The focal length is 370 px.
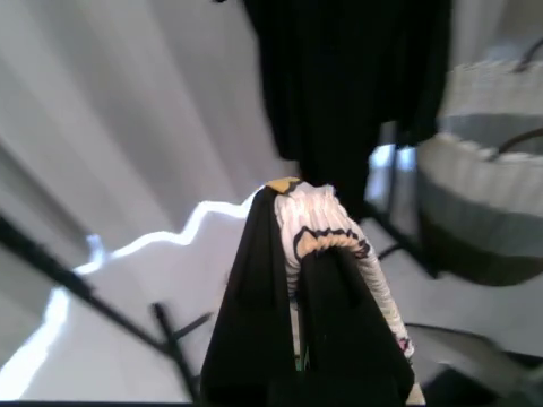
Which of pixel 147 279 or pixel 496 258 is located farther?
pixel 147 279

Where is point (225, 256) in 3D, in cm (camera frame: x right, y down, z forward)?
(-14.5, 16.4, 115.0)

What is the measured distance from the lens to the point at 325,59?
1.751ft

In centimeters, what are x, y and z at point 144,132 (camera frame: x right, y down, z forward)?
(-34.0, -18.9, 96.5)

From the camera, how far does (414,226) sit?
106.3 cm

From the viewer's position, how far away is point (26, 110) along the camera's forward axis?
0.798m

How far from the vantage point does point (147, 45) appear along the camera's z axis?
2.709ft

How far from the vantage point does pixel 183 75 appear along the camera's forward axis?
0.912 metres

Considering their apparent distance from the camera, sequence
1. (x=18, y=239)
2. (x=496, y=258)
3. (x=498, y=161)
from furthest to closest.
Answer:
(x=496, y=258)
(x=498, y=161)
(x=18, y=239)

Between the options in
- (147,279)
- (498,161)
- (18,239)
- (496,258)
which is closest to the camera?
(18,239)

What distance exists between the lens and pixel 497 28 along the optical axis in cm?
149.0

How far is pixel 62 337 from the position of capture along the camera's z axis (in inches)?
41.48

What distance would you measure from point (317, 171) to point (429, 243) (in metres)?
0.480

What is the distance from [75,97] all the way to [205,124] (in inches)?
13.36

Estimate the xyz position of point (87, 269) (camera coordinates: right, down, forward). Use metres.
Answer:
(-0.602, 0.217, 1.171)

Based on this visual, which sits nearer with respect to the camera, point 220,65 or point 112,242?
point 220,65

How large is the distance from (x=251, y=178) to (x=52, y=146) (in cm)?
61.3

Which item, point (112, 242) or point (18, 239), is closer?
point (18, 239)

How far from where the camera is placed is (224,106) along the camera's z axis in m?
1.028

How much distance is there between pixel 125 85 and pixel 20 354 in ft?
2.774

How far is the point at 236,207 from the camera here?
1248mm

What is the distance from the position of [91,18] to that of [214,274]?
0.732m

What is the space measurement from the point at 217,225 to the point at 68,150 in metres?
0.499
